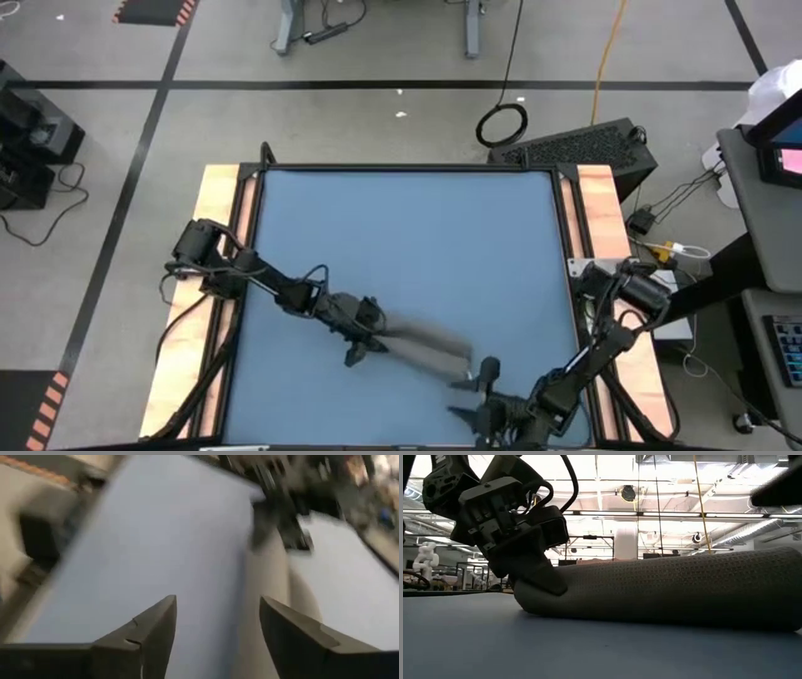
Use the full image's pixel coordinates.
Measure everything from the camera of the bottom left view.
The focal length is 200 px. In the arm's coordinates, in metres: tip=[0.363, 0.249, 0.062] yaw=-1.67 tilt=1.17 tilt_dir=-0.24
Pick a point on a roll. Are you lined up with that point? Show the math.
Roll: at (268, 585)
Where the gripper would land if lowered straight down: (183, 654)
Error right in the picture: about 0.099 m
Error up in the picture: about 0.095 m
Picture right, in the arm's axes = (cos(yaw), sin(yaw)) = (cos(-1.67), sin(-1.67)) = (-0.099, -0.995)
Picture up, in the arm's axes = (-sin(yaw), cos(yaw)) = (0.995, -0.099)
Move = error right * picture right + error up * picture up = 0.099 * (-0.099, -0.995) + 0.095 * (0.995, -0.099) = (0.085, -0.108) m
Goal = tip + move = (0.363, 0.249) + (0.085, -0.108) = (0.448, 0.141) m
Distance to move = sqrt(0.085^2 + (-0.108)^2) = 0.137 m
Lined up (within 0.02 m)? 0.137 >= 0.02, so no
